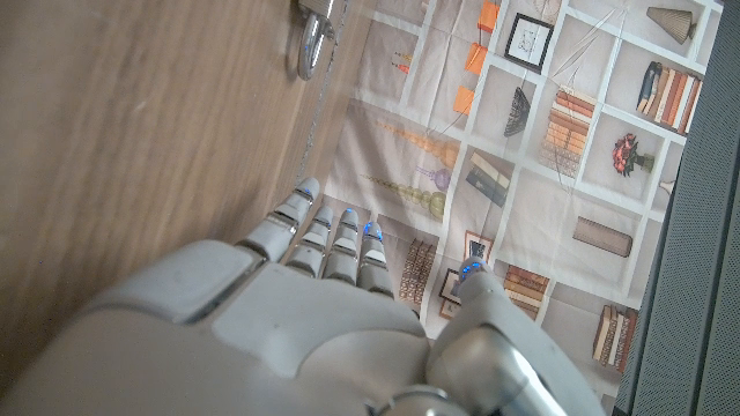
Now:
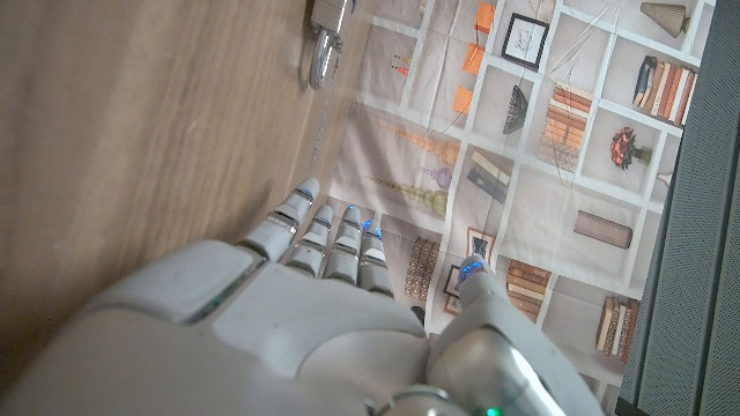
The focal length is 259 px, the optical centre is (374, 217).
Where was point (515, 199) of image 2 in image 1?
[514, 203]
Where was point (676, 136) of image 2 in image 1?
[680, 145]
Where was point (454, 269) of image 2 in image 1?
[451, 273]
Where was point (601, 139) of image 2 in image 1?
[604, 144]
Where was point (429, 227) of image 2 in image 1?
[426, 229]
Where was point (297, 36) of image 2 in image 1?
[283, 20]
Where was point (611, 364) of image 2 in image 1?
[607, 374]
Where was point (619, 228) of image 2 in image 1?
[619, 236]
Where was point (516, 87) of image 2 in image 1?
[518, 89]
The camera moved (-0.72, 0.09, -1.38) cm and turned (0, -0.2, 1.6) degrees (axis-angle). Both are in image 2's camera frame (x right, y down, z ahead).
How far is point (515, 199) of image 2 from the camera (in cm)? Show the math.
Match in image 1: (514, 203)
Lens distortion: small
Corrected for the turn = (514, 203) rotated by (0, 0.2, -1.6) degrees = (515, 199)
Parallax in x = 515 - 515 = 0 px, too small to triangulate
Depth ≈ 62.2 cm
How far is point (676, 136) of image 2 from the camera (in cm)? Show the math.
Match in image 1: (680, 145)
Lens distortion: small
Corrected for the turn = (680, 145) rotated by (0, 0.2, -1.6) degrees = (680, 136)
Parallax in x = 680 - 676 = 4 px, too small to triangulate
Depth ≈ 65.6 cm
